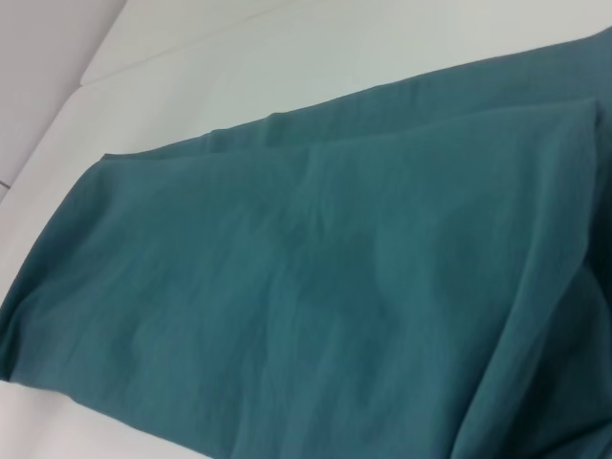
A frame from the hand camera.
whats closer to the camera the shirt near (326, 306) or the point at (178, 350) Pretty sure it's the shirt near (326, 306).
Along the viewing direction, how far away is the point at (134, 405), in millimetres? 355 mm, roughly.
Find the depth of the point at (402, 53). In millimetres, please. I'd estimate 392 mm.
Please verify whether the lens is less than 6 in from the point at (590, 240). No.
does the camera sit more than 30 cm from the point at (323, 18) Yes.
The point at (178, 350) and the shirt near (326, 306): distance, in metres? Roughly 0.11 m in a straight line.
